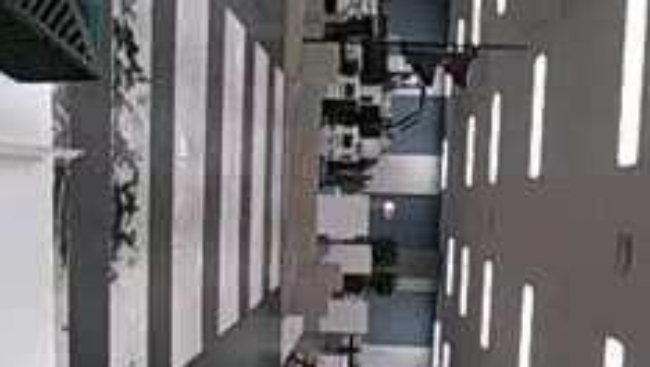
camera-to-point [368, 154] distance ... 10.27 metres
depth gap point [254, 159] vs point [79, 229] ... 2.91 metres
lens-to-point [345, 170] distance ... 10.49 metres
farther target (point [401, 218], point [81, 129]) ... point [401, 218]
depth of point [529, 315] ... 6.27 metres
